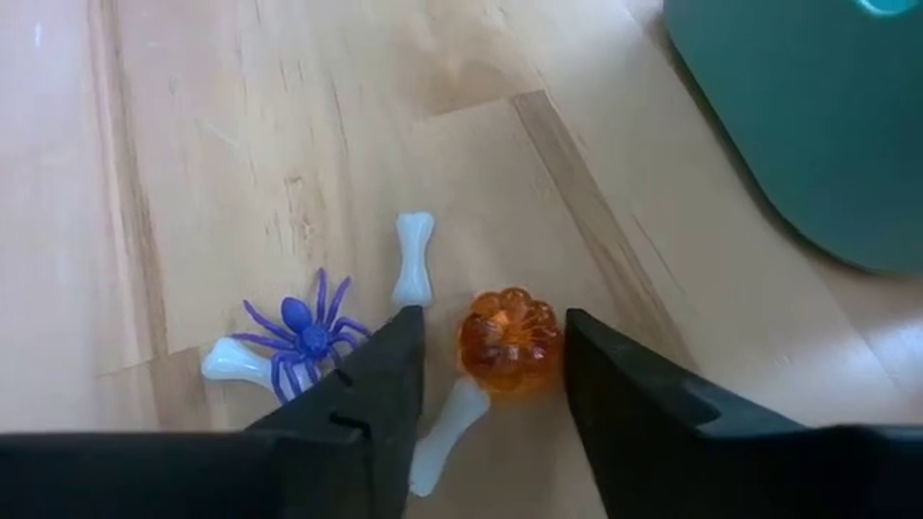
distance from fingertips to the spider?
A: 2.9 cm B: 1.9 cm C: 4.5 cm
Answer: C
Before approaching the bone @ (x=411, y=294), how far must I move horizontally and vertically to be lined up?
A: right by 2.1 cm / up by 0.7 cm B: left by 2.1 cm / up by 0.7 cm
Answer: B
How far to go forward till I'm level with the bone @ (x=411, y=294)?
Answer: 0.7 cm.
